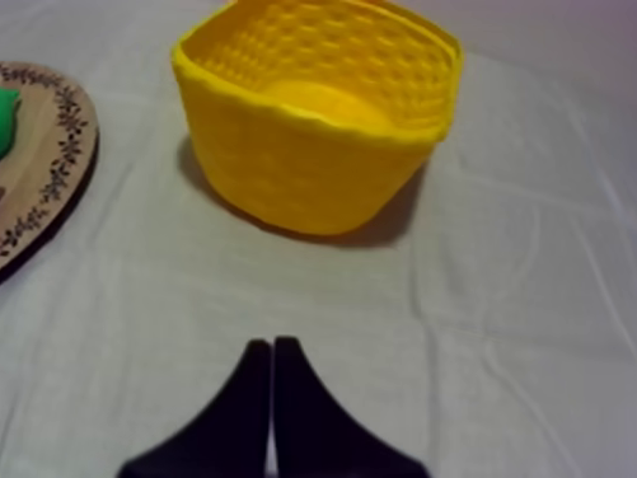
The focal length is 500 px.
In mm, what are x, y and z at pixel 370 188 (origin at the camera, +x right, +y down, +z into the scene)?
(32, -30, 298)

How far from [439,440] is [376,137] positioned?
17.4 cm

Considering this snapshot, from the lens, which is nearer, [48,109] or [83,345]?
[83,345]

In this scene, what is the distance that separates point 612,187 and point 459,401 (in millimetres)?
344

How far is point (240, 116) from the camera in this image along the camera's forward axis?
267mm

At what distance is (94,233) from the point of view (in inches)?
12.11

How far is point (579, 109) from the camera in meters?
0.58

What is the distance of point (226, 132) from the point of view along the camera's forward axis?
0.28 m

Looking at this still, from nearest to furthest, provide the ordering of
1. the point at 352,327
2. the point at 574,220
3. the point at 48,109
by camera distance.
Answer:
the point at 352,327, the point at 48,109, the point at 574,220

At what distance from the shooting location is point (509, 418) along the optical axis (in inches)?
10.92

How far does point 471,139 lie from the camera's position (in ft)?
1.53

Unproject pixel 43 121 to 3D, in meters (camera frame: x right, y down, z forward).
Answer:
(-0.228, -0.099, 0.359)

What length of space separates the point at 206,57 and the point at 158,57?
162 millimetres

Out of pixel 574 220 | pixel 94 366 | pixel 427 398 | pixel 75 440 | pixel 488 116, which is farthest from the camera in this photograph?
pixel 488 116

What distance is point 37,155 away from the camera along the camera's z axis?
1.100ft

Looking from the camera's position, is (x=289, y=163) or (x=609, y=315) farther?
(x=609, y=315)

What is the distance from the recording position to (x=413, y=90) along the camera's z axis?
418 millimetres

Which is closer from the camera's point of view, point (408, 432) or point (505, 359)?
point (408, 432)

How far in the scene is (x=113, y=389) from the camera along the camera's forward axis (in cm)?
24.3

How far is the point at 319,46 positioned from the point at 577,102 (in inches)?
15.23

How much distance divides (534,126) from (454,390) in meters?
0.36

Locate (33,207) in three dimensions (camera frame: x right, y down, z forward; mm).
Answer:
(-194, -22, 298)

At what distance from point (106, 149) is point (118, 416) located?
0.22 metres
